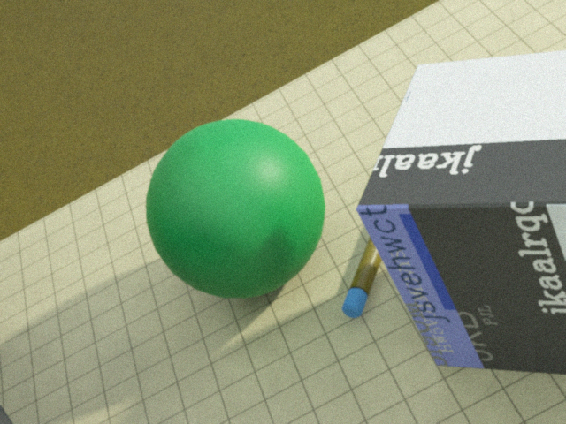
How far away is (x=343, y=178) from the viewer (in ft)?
1.40

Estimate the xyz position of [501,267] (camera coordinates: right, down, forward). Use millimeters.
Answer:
(61, 15, 287)

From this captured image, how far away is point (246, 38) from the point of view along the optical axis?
7.177ft

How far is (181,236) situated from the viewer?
0.36 m

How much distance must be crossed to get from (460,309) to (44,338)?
0.656ft

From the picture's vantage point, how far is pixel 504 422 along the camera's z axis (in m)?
0.31

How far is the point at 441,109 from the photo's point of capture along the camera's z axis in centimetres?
30.6

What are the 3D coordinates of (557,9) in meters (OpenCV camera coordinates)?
(0.120, -0.089, 0.449)

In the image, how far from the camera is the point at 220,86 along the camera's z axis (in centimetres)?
209.3

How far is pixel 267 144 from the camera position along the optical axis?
1.194 ft

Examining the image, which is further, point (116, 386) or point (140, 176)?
point (140, 176)

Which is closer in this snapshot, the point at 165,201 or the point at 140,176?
the point at 165,201

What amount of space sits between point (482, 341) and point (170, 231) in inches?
4.55

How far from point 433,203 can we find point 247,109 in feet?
0.75

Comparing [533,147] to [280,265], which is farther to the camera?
[280,265]

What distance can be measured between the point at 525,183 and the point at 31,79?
2.33m

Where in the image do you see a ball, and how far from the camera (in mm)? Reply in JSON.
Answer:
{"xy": [235, 208], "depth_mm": 352}

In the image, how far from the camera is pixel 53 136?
2.23 m
